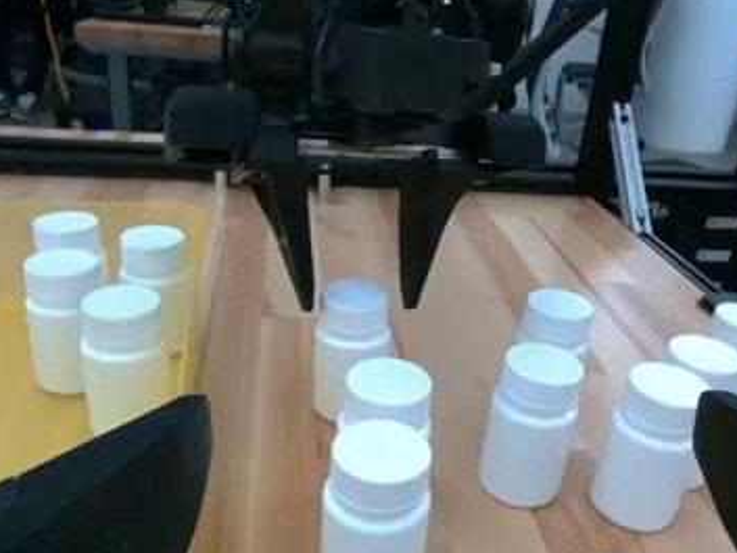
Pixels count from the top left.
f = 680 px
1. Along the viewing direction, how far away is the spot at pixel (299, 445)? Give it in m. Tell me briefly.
From the viewpoint of this photo, the spot at pixel (299, 445) is 0.344 m away.
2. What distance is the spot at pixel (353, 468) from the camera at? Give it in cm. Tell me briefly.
From where the picture was taken, the spot at pixel (353, 468) is about 22.8 cm away.
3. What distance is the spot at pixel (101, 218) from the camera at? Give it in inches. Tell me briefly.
Measured from the camera, the spot at pixel (101, 218) is 17.9 in away.
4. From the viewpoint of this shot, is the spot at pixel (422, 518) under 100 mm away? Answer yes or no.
No.
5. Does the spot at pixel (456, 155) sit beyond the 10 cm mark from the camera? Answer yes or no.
Yes.
